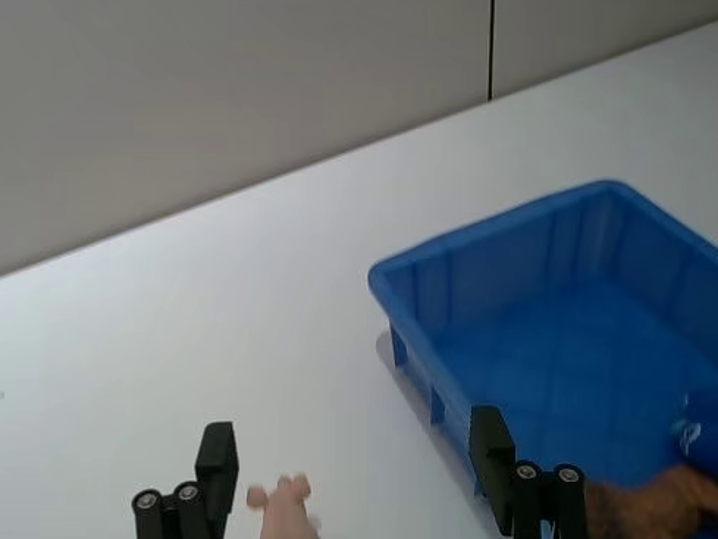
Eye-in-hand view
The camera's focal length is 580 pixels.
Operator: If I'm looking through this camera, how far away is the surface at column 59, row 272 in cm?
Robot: Around 45.1 centimetres
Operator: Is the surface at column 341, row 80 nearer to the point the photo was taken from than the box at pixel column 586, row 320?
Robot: No
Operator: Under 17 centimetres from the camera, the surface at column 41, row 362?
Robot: No
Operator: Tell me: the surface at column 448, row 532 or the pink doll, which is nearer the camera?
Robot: The pink doll
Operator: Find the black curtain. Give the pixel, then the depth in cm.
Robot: I can't find the black curtain in this picture.
